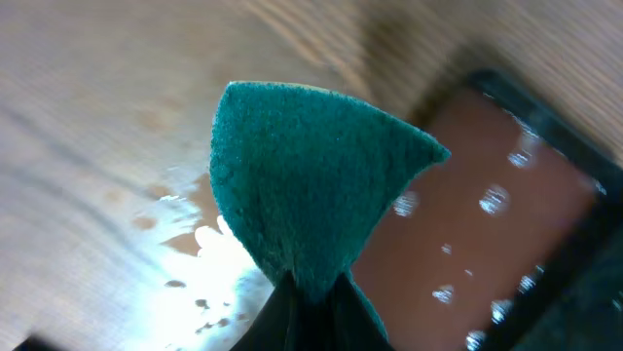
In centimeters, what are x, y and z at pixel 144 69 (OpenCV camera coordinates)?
(-15.3, -9.6, 28.3)

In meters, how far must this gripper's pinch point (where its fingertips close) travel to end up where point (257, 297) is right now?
0.242

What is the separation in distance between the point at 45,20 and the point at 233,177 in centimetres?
31.1

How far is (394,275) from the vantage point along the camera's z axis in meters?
0.303

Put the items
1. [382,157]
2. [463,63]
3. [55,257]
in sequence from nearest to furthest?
[382,157] < [463,63] < [55,257]

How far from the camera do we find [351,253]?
8.7 cm

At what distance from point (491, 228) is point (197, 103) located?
0.296 meters

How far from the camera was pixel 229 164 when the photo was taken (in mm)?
98

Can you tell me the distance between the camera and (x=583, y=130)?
0.947 feet

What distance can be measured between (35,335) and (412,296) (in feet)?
1.256

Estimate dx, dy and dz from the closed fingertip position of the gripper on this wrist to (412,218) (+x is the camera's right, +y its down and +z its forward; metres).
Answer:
(0.092, 0.006, 0.200)

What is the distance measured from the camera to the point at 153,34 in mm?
279

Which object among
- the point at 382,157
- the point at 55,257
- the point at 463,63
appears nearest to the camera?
the point at 382,157

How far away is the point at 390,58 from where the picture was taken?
28.2 cm

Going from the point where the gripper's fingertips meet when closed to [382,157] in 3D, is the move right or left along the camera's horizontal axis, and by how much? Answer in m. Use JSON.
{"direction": "right", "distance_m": 0.021}

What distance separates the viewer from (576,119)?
28.7 centimetres

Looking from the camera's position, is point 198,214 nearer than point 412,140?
No

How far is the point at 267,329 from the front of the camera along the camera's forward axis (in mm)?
61

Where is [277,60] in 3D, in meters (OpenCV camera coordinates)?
(-0.032, -0.103, 0.282)

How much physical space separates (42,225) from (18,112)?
0.354 ft

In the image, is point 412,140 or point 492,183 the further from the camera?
point 492,183

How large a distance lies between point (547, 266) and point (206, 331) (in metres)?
0.336

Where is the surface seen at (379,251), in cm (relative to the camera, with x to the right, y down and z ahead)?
(6.2, 7.1, 30.0)

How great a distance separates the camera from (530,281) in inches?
11.71

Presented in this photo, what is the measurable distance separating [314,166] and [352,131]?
1.5cm

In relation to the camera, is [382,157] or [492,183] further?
[492,183]

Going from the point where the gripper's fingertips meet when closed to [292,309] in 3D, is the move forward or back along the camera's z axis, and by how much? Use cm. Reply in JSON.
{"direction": "back", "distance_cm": 2.5}
